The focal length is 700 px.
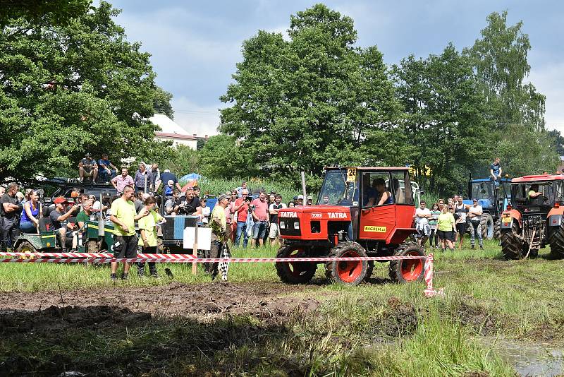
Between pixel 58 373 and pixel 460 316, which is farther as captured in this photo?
pixel 460 316

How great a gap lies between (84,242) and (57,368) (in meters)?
10.4

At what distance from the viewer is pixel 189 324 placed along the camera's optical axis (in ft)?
26.7

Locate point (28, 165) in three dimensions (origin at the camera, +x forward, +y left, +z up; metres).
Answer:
(32.16, 11.62, 1.05)

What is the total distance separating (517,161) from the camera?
196 feet

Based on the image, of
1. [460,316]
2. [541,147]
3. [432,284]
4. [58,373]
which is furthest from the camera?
[541,147]

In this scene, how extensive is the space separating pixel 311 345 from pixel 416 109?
50457mm

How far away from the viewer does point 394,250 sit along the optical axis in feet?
45.9

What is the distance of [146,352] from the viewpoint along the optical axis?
22.2ft

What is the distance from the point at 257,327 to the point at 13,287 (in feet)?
19.3

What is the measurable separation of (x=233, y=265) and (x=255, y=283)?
2.46 m

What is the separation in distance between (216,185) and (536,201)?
60.8ft

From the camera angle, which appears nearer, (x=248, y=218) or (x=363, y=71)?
(x=248, y=218)

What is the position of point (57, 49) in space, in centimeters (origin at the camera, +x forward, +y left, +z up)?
(3338, 1069, 659)

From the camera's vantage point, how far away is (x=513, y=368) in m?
6.60

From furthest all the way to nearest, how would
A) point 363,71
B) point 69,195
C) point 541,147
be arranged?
point 541,147 → point 363,71 → point 69,195

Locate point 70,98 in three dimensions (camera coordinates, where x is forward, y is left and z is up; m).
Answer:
(32.03, 9.68, 4.11)

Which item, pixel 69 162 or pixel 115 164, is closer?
pixel 69 162

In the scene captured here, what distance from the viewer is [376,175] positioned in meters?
13.5

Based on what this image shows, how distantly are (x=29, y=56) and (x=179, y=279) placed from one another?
22633 millimetres

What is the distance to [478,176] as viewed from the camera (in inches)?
2261

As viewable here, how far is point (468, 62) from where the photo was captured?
55.5m

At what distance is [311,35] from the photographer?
44375 mm
